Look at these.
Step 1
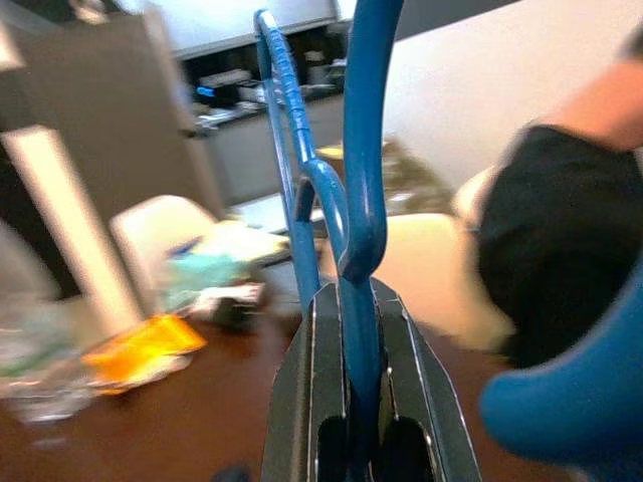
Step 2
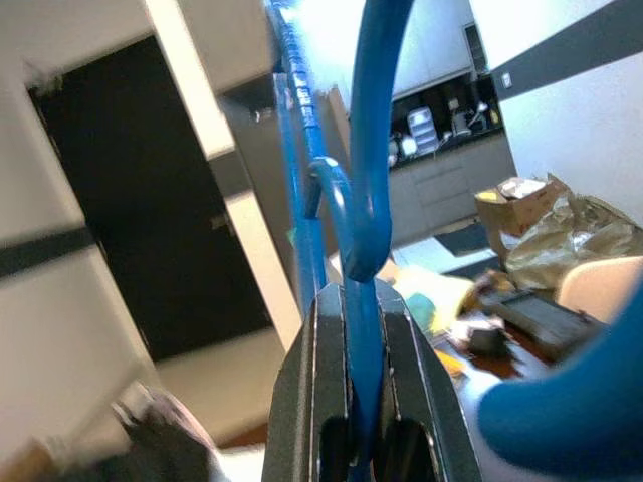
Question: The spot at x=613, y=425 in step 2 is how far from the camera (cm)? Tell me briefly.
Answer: 6.4 cm, roughly.

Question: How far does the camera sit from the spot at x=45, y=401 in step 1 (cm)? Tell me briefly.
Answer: Roughly 48.8 cm from the viewpoint.

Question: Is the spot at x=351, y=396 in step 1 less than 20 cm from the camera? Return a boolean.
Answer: True

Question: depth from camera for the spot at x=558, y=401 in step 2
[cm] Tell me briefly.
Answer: Depth: 6.8 cm.

